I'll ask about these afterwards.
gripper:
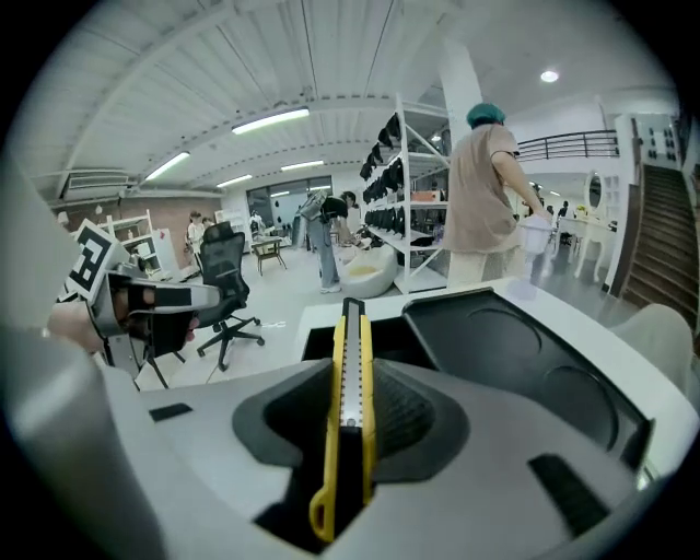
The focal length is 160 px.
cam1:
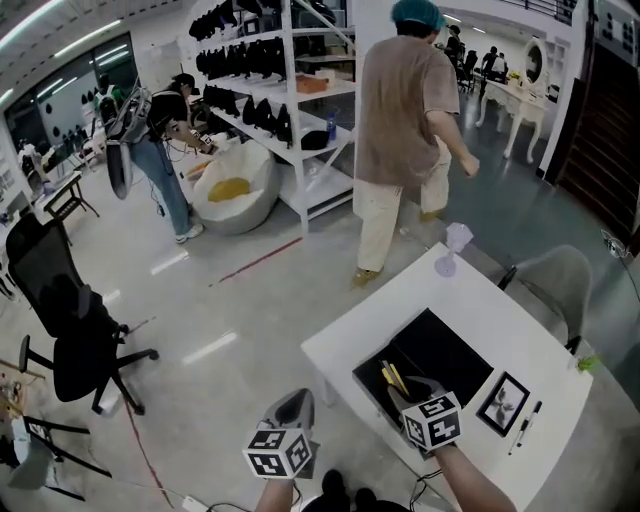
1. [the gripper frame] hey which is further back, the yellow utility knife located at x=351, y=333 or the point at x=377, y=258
the point at x=377, y=258
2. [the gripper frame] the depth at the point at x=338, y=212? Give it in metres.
about 1.90 meters
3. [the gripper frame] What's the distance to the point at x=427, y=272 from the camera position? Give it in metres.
about 2.07 meters
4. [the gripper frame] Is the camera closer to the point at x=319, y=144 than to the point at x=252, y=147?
no
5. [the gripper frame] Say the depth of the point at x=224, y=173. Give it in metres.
about 3.79 meters
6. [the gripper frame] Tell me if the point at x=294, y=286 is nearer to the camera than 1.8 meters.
no
